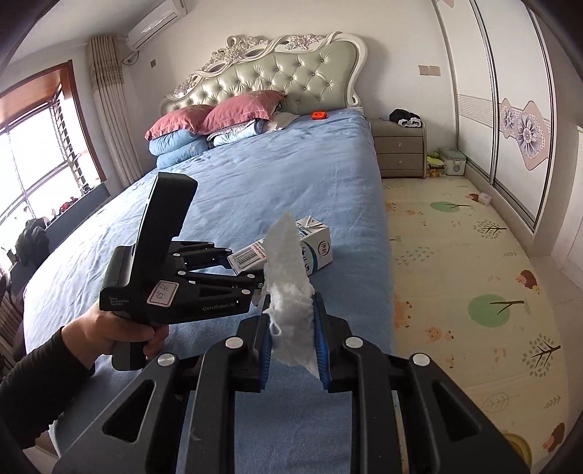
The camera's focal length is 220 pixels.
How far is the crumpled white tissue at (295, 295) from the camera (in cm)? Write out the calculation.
Real size ≈ 2.4 cm
Opposite edges: (270, 297), (313, 294)
Size in the image = √((313 − 270)² + (297 − 294)²) = 43 px
Distance from the camera = focal length × real size ÷ size in the image = 220 × 2.4 ÷ 43 = 12.3 cm
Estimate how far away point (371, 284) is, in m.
0.23
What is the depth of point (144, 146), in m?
2.02
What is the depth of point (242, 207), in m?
0.45
